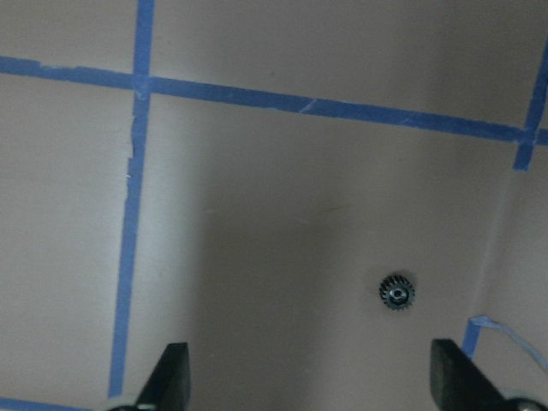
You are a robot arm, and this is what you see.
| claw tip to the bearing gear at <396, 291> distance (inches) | 4.9 |
